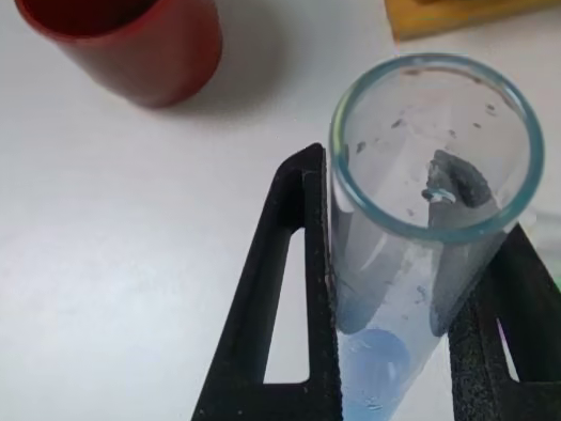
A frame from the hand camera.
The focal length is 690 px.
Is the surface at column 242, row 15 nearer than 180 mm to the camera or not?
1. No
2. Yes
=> 1
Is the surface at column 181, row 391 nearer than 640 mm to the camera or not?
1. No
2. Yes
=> 2
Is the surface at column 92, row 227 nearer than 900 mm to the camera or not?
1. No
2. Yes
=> 2
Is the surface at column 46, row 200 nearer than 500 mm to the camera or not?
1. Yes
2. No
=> 1
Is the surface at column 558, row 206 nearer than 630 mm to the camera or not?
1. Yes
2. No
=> 1
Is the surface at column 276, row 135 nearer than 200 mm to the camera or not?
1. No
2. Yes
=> 1
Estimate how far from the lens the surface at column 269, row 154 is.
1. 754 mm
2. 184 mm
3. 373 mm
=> 3
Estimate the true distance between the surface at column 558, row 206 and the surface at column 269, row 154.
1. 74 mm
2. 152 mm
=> 2
